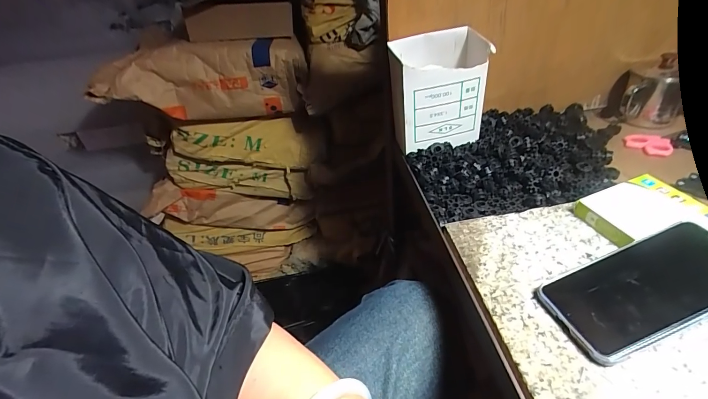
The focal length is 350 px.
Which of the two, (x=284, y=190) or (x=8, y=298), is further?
(x=284, y=190)

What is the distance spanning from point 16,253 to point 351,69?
0.88m

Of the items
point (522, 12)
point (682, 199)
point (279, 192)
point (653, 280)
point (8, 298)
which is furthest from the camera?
point (279, 192)

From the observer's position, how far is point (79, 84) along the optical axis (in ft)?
4.08

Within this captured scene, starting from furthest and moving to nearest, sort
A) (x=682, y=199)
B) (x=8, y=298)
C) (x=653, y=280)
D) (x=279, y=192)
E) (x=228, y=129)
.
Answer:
(x=279, y=192) → (x=228, y=129) → (x=682, y=199) → (x=653, y=280) → (x=8, y=298)

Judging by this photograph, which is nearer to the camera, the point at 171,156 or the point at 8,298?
the point at 8,298

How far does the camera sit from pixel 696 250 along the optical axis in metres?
0.29

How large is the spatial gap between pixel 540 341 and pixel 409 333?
0.445 ft

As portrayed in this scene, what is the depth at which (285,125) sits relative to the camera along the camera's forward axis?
3.262 ft

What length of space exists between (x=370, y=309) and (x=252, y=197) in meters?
0.87

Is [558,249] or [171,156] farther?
[171,156]

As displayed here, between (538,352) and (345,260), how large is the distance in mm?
950

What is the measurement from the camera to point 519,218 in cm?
39.6

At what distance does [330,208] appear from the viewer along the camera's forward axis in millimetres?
1209

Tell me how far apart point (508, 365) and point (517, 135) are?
365mm

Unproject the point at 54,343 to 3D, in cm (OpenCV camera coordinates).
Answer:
(-11.8, 5.7, 13.7)

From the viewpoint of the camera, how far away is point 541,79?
0.59 m

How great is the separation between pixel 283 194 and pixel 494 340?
0.91 metres

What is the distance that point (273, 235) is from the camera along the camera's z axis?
1275 millimetres

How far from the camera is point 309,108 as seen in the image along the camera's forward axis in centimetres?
84.5

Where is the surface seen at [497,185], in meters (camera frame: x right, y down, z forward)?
(0.187, -0.018, 0.456)

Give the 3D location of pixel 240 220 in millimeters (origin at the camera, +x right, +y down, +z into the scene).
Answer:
(-390, 72, 1200)

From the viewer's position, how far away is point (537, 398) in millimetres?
250
